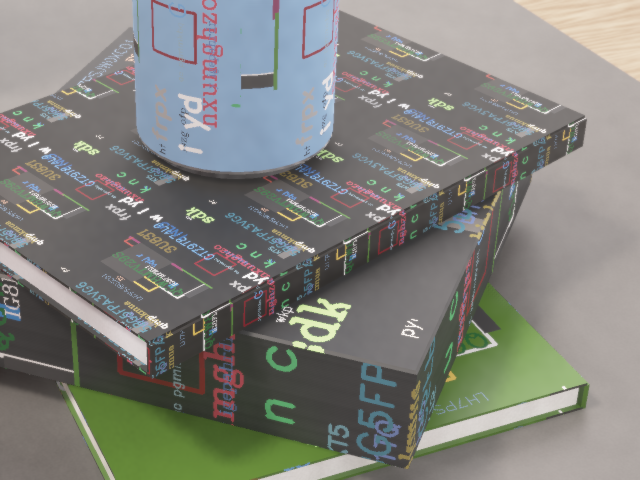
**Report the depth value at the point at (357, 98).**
51.2 centimeters

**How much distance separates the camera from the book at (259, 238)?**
43.0 centimeters

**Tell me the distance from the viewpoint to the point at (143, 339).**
38.6 centimeters

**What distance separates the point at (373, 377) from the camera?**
40.3 centimeters

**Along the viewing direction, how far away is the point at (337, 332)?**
41.2 centimeters

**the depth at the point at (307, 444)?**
42.5 centimeters

